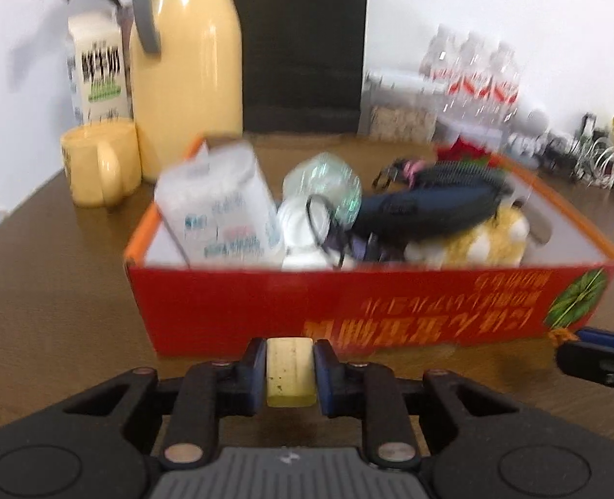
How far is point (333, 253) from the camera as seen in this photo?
0.270m

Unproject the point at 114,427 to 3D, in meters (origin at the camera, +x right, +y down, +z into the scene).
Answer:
(-0.040, 0.037, 0.061)

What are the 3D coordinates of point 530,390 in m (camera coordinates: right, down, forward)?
(0.146, 0.090, 0.191)

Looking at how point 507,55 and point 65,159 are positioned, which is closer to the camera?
point 65,159

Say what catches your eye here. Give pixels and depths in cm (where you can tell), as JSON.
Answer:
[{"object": "dark pouch", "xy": [425, 210], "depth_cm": 23.3}, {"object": "yellow plush toy", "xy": [483, 239], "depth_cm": 24.4}, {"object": "red cardboard box", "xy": [391, 307], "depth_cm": 18.8}, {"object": "pale yellow block", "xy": [288, 370]}, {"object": "clear bottle", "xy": [328, 186]}, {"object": "white packet", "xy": [221, 210], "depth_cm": 20.5}]

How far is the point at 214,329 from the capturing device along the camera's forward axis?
188 mm

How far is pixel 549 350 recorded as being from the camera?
0.219 metres

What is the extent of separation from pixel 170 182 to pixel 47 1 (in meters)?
0.664

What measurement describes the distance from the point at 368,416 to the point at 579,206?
0.598 m

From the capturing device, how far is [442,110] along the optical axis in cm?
57.5

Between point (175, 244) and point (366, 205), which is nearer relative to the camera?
point (175, 244)

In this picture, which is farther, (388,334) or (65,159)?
(65,159)

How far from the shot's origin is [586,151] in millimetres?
599

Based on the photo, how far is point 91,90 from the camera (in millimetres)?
408

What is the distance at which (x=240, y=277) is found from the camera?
0.167 metres

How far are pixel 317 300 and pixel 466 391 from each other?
10.4cm

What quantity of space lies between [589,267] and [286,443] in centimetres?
22.0

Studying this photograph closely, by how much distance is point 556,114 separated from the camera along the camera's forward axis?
623 mm
